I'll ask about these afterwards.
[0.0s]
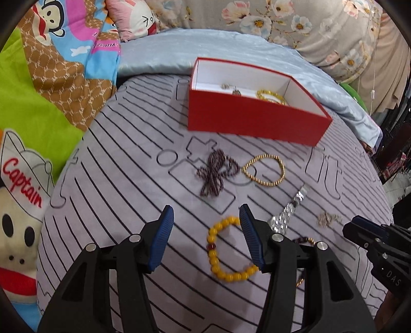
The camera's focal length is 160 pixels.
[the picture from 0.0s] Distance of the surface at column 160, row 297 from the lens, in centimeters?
It's about 9.9 cm away.
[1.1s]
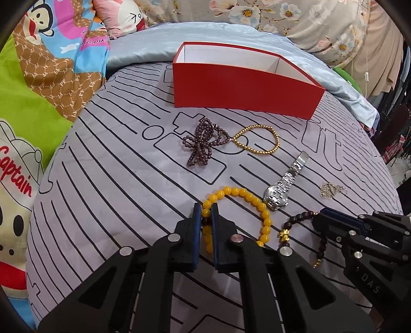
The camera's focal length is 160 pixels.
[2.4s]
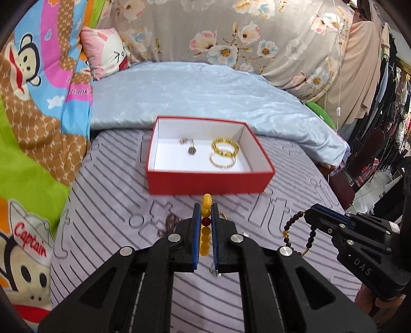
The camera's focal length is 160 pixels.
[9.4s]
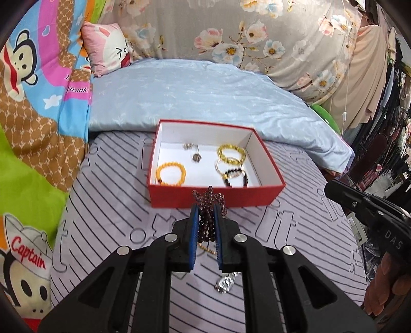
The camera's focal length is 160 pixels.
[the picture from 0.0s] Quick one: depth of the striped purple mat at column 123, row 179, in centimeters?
Maybe 16.2 cm.
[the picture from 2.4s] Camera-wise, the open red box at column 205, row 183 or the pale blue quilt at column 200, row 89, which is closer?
The closer one is the open red box.
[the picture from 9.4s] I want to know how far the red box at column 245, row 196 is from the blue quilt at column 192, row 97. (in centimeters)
About 40.0 cm, straight-line.
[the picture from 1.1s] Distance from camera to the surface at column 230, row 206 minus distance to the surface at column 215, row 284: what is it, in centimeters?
It's 3.9 cm deeper.
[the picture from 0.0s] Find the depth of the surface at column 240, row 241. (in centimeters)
The surface at column 240, row 241 sits about 14.0 cm away.
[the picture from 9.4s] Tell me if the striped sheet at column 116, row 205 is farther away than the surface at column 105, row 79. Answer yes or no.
No.
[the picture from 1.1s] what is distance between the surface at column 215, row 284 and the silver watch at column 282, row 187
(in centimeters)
It's about 11.0 cm.
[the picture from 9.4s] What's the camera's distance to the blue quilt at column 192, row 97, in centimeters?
Depth: 50.9 cm.
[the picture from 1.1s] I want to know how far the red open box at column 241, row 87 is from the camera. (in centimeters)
Estimated at 18.2 cm.
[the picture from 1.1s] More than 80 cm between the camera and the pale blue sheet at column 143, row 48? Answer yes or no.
No.
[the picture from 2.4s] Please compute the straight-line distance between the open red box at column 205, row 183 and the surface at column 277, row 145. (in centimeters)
Best guess: 32.7 cm.
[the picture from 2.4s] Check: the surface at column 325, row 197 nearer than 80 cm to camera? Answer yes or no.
Yes.
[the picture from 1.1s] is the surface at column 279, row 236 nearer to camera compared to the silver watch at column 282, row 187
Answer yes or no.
Yes.
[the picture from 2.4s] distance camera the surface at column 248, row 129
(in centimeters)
Its depth is about 39.0 cm.
